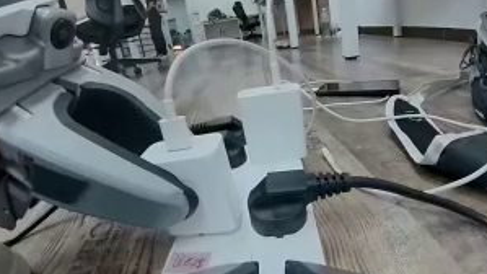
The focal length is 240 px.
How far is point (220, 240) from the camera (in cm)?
13.6
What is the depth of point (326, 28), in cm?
307.8
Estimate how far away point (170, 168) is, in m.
0.120
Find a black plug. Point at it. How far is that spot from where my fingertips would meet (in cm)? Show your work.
Where the fingertips would meet: at (259, 259), depth ≈ 10.7 cm
Black plug: at (282, 196), depth ≈ 12.8 cm
Ahead = object depth - fingertip depth = 12.8 - 10.7 = 2.1 cm
Right of the fingertips ≈ 1.1 cm
Down from the fingertips ≈ -2.5 cm
Straight-line distance = √(ahead² + right² + down²) = √(2.1² + 1.1² + (-2.5)²) = 3.4 cm
